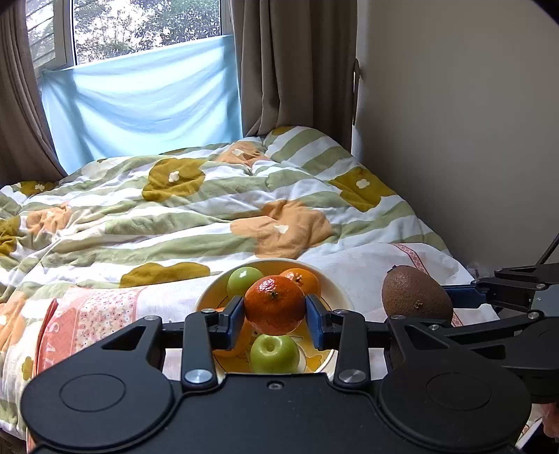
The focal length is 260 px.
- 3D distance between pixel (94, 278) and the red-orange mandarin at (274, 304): 0.702 m
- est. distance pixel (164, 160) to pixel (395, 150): 1.007 m
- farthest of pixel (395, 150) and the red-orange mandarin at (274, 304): pixel (395, 150)
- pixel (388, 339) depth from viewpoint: 0.091 m
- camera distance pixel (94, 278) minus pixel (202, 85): -0.575 m
